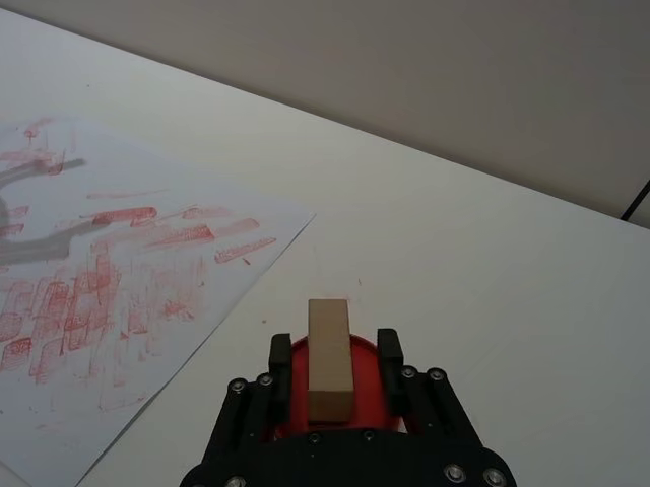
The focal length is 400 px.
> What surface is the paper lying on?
A plain white tabletop.
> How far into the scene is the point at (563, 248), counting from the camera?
283 mm
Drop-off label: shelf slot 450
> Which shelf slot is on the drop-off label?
The label says shelf slot 450.
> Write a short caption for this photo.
A black gripper holds a wooden block near a sheet of paper covered in red marks.
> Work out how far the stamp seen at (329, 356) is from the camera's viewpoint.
155 mm
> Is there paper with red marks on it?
Yes, on the left.
